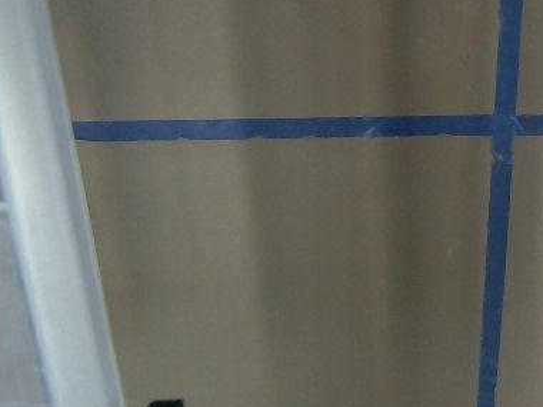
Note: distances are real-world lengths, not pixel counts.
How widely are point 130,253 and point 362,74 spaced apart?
148 millimetres

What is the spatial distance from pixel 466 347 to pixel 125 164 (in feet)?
0.650

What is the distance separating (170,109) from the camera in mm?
313

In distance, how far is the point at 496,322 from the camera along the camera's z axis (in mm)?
337

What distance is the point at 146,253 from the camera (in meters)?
0.344

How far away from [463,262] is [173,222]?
0.146m

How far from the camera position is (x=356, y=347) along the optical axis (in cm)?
35.2

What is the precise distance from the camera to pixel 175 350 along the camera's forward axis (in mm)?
365

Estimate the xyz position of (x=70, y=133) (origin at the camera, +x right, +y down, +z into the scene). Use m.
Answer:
(-0.095, -0.033, 0.323)

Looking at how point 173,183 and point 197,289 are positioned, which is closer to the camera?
point 173,183

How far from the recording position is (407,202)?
1.040ft

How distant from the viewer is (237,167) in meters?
0.320

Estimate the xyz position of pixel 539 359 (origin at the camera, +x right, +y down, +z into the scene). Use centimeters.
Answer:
(14.2, 8.3, 34.2)

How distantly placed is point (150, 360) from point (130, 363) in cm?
1.1

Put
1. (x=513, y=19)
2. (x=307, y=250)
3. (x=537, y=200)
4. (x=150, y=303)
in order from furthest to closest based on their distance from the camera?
(x=150, y=303) → (x=307, y=250) → (x=537, y=200) → (x=513, y=19)

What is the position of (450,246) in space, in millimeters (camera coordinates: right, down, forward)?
(89, 22, 323)

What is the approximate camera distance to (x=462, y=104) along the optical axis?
295mm

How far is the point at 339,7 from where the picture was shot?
285 millimetres

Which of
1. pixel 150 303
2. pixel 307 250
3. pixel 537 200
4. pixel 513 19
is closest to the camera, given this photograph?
pixel 513 19

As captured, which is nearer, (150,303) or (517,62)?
(517,62)

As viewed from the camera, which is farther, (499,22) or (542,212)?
(542,212)

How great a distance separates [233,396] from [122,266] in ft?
0.313

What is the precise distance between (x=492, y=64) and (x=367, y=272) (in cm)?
11.9
